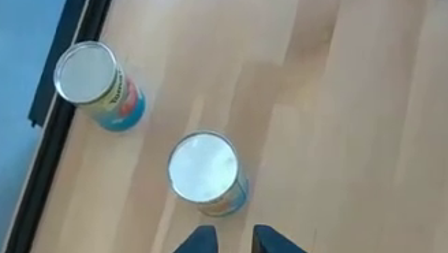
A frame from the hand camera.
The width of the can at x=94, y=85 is 0.061 meters.
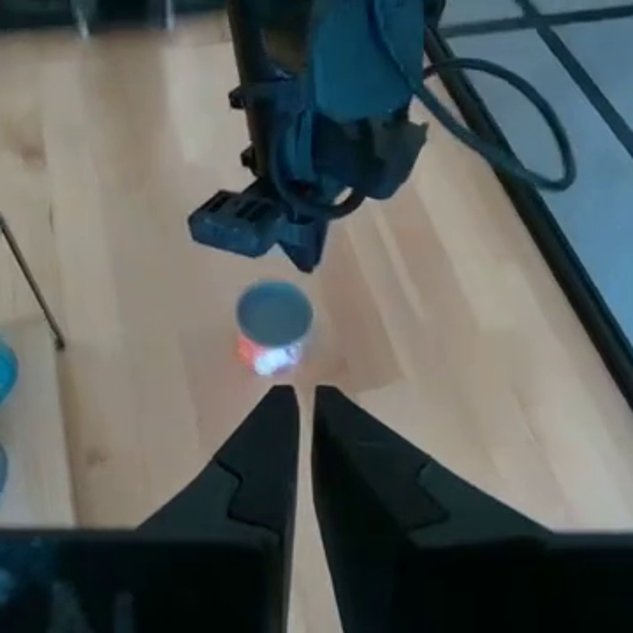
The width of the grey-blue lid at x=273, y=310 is 0.060 meters.
